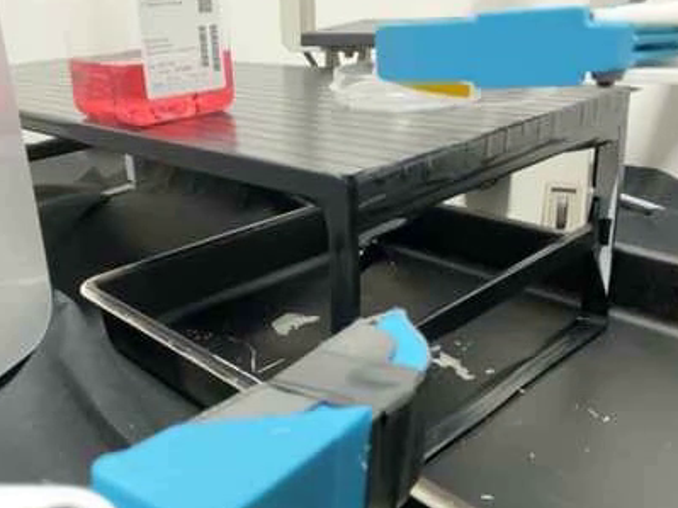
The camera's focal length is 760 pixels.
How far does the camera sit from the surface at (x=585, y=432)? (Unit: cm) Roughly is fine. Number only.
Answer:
38
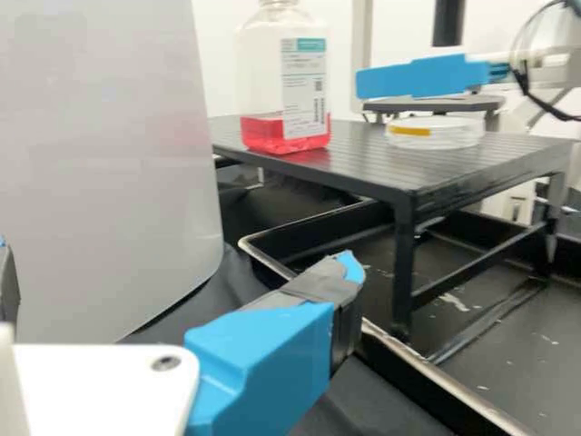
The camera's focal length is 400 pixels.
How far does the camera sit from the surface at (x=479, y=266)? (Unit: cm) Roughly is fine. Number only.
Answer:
33
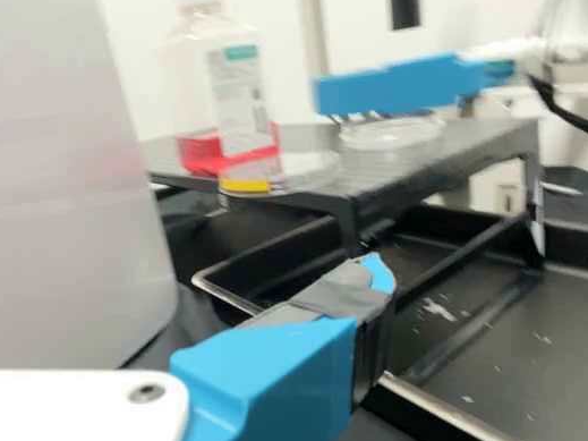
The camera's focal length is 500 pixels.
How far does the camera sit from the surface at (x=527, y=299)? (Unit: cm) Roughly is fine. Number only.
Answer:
43
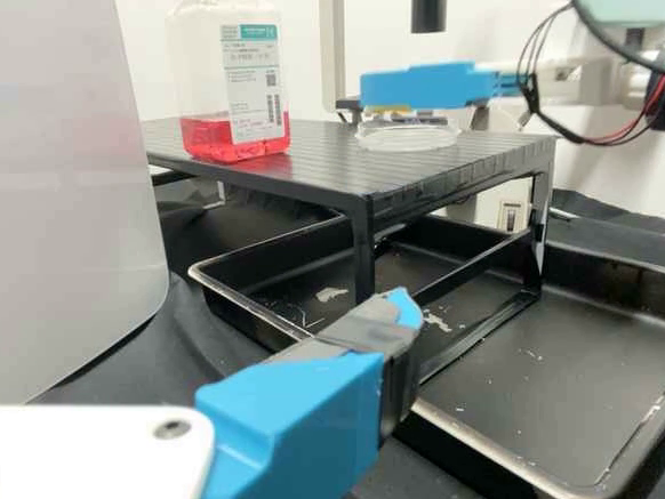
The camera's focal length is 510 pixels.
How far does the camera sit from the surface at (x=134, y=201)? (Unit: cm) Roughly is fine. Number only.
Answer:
42
